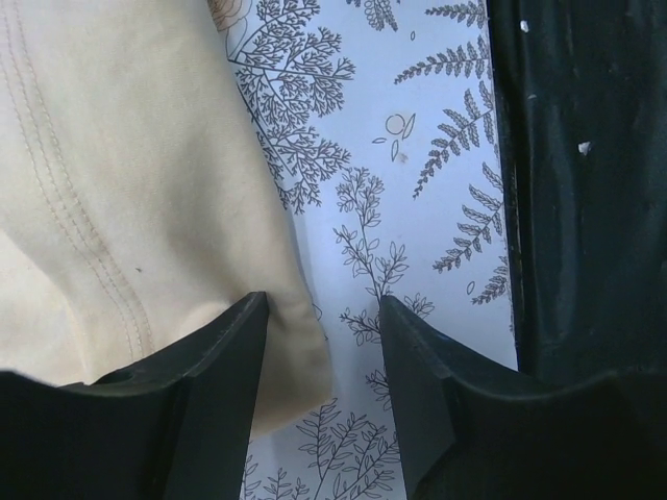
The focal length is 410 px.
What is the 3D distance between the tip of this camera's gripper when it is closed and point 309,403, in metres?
0.039

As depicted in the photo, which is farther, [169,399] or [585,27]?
[585,27]

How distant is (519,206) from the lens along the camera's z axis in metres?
0.155

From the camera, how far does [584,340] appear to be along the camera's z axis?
0.515ft

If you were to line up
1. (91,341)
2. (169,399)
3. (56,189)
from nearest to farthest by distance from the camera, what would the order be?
(169,399)
(56,189)
(91,341)

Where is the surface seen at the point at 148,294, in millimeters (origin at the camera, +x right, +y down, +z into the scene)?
(-57, 13, 132)

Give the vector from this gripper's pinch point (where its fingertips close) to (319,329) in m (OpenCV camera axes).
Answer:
(-0.001, 0.011, 0.006)

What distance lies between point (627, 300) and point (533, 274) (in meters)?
0.039

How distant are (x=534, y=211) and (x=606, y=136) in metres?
0.039

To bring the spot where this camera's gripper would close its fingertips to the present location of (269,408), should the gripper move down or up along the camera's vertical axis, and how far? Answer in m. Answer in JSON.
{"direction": "down", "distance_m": 0.040}

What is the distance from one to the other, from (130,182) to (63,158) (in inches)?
0.73

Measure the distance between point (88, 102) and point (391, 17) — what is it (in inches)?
4.28

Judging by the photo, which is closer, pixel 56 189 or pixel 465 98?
pixel 56 189

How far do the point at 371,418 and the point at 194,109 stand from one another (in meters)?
0.128

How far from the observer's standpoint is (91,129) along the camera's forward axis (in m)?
0.116

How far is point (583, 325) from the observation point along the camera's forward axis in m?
0.157

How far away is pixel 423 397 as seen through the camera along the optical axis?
0.083 metres

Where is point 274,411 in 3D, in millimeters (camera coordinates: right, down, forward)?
(-19, 59, 153)

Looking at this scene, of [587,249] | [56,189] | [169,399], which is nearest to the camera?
[169,399]

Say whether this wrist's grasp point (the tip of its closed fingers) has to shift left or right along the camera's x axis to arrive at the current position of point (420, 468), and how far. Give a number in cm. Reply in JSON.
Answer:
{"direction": "right", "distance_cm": 2.2}

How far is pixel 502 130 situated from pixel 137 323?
148 mm

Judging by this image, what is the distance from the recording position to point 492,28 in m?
0.153

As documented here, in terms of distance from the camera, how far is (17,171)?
0.112 m

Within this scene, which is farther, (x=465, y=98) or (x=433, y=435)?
(x=465, y=98)

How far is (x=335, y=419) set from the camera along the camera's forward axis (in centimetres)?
15.8

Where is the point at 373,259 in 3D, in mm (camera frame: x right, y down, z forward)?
(18, 2, 155)

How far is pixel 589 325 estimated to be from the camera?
157 mm
